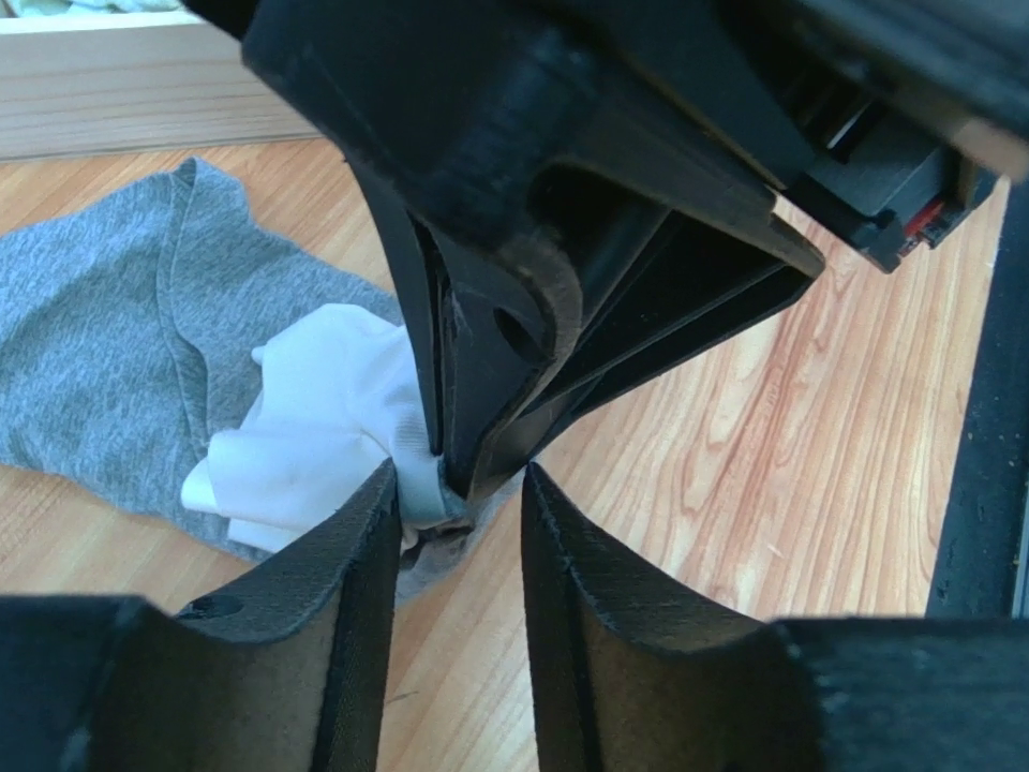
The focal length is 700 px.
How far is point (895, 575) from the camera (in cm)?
20.8
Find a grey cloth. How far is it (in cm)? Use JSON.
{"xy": [71, 362], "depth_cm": 19.0}
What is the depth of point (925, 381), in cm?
24.3
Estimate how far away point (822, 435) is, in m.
0.23
